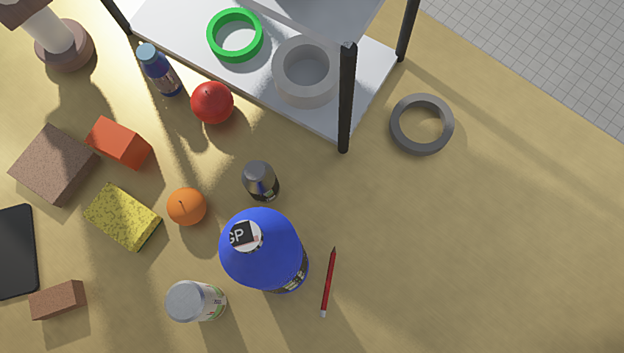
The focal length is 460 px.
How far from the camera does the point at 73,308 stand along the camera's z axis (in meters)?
0.72

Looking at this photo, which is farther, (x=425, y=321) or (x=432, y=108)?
(x=432, y=108)

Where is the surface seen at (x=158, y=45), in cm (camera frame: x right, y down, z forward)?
(-27.8, -23.7, 84.0)

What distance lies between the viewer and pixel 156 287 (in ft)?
2.39

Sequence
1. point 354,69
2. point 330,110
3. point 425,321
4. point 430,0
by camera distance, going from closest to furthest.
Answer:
1. point 354,69
2. point 425,321
3. point 330,110
4. point 430,0

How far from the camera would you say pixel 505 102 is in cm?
78.9

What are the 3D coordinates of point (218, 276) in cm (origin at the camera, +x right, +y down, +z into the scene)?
(-14.7, 15.8, 73.0)

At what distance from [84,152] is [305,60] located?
402mm

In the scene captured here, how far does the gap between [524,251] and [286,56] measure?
0.49 metres

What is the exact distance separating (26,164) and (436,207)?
67.6 centimetres

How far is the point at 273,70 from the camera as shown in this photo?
2.465 feet

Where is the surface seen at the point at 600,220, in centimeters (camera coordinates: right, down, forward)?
(45.2, 7.0, 72.8)

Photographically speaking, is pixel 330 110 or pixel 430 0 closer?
pixel 330 110

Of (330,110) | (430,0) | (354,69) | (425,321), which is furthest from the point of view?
(430,0)

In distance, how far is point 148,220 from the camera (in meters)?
0.73

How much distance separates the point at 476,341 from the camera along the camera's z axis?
68.8 cm

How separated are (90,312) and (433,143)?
604 millimetres

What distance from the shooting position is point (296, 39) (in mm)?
765

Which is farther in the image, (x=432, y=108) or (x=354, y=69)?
(x=432, y=108)

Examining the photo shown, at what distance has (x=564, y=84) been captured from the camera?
68.69 inches

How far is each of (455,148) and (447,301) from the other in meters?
0.25

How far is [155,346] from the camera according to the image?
27.79 inches

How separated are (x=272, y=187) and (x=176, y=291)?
204mm
